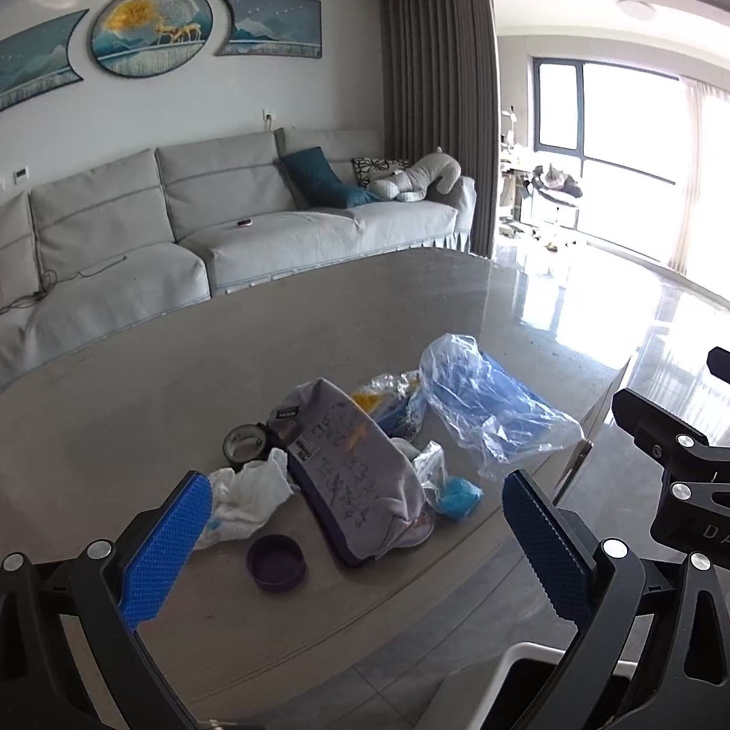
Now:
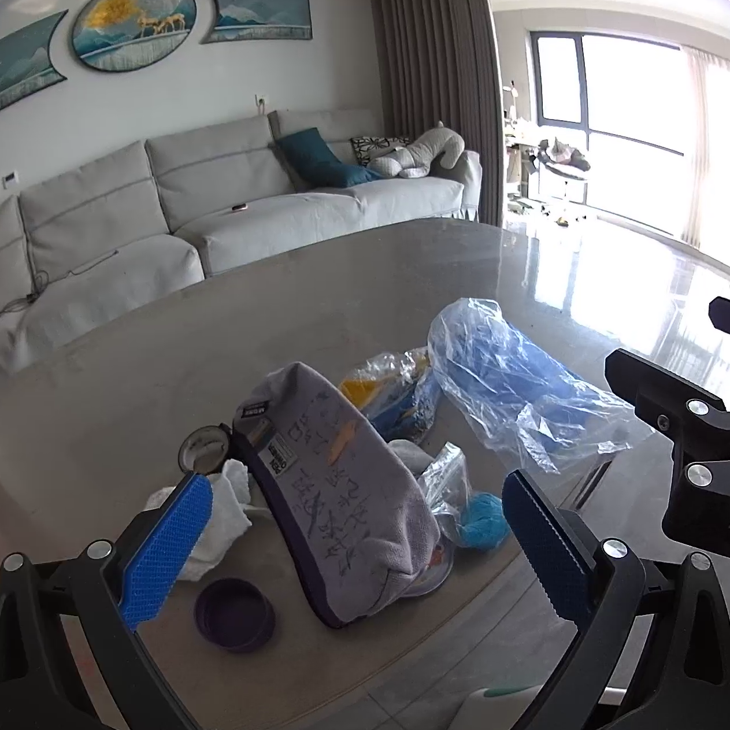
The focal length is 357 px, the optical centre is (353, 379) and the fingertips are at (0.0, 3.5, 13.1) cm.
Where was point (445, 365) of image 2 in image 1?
[431, 385]
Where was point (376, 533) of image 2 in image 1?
[384, 494]
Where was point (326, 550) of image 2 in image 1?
[344, 513]
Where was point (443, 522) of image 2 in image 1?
[427, 493]
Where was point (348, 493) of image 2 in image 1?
[361, 473]
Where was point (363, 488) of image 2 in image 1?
[372, 468]
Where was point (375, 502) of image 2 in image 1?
[382, 476]
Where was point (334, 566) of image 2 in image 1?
[352, 522]
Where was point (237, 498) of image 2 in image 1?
[283, 474]
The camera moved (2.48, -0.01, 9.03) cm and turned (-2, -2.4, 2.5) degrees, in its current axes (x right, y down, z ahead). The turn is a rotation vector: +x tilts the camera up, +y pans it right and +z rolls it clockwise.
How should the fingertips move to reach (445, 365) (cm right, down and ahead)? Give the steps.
Match in image 1: (431, 385)
Lens distortion: small
Without the rotation = (431, 385) rotated by (2, 2.4, -2.5) degrees = (447, 369)
Parallax in y = 369 - 365 = 4 px, too small to triangulate
Depth ~ 26.7 cm
Right of the camera = (x - centre x) * depth / focal length = (445 - 353) * 26.7 / 357 = 6.9 cm
Down from the camera = (y - centre y) * depth / focal length = (365 - 379) * 26.7 / 357 = -1.0 cm
From the fingertips = (right, down, depth) - fingertips = (6.9, -1.0, 26.7) - (0.0, 3.5, 13.1) = (6.9, -4.5, 13.6) cm
If I closed now, would that point be between the fingertips? no
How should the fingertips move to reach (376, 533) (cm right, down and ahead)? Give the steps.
Match in image 1: (384, 494)
Lens distortion: small
Without the rotation = (384, 494) rotated by (2, 2.4, -2.5) degrees = (403, 479)
Parallax in y = 479 - 533 = -54 px
Pixels from centre = 479 - 379 = 100 px
Depth = (focal length * move down - pixels from centre * move ahead) / parallax = (357 * (-0.01) - 100 * 9.03) / (-54) = (-3.57 - 903) / (-54) = -906.57 / (-54) = 16.8 cm
Right of the camera ~ 1.2 cm
Down from the camera ~ 7.8 cm
From the fingertips = (right, down, depth) - fingertips = (1.2, 7.8, 16.8) - (0.0, 3.5, 13.1) = (1.2, 4.3, 3.7) cm
If I closed now, would that point be between the fingertips? no
